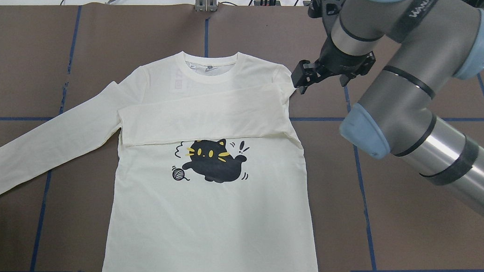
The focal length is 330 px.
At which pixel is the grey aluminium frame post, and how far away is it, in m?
(206, 1), 0.989 m
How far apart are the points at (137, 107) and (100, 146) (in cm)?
14.6
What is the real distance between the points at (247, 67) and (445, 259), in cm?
70.0
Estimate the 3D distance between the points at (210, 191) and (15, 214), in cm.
48.1
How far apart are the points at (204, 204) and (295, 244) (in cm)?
24.0
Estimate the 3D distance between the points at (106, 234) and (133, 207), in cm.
8.7
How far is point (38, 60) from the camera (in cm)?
96.6
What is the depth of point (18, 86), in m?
0.933
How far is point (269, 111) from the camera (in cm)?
89.4
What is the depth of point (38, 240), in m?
0.781
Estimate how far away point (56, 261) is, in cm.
76.3
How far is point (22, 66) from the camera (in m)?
0.950
